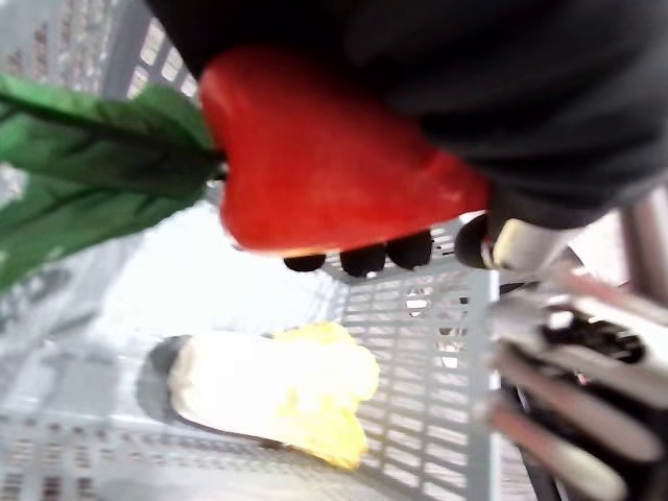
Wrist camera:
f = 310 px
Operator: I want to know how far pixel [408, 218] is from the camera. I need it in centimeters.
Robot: 8.3 cm.
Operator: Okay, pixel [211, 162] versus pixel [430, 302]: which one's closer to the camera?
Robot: Pixel [211, 162].
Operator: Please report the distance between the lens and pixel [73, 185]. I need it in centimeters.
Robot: 7.2 cm.
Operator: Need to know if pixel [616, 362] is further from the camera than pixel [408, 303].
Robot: No.
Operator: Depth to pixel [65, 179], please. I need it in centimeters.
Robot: 7.1 cm.
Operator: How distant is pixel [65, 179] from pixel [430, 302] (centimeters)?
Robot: 28.8 cm.
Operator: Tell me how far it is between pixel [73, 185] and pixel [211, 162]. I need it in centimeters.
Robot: 3.0 cm.
